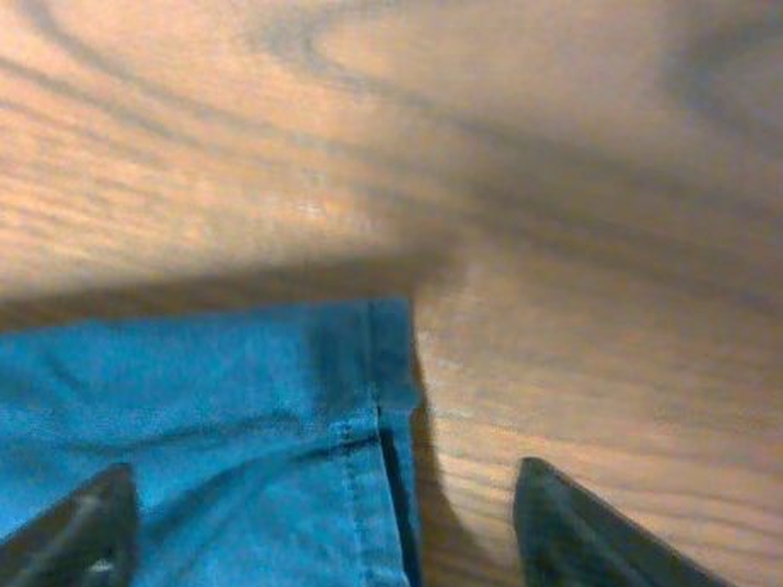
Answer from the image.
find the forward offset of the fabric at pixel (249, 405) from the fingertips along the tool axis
approximately 8 cm
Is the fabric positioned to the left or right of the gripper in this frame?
left
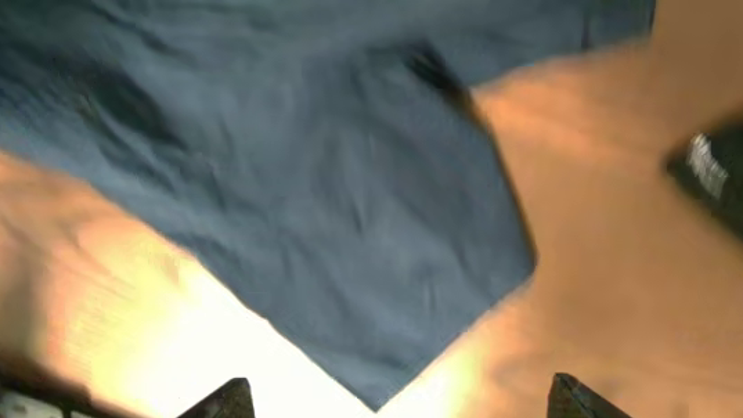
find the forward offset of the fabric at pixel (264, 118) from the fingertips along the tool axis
approximately 36 cm
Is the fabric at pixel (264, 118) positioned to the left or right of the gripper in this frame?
left
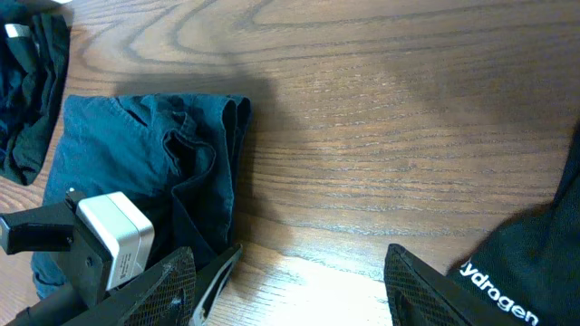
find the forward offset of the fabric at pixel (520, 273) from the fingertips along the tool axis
approximately 6 cm
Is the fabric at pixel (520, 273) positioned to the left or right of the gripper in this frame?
right
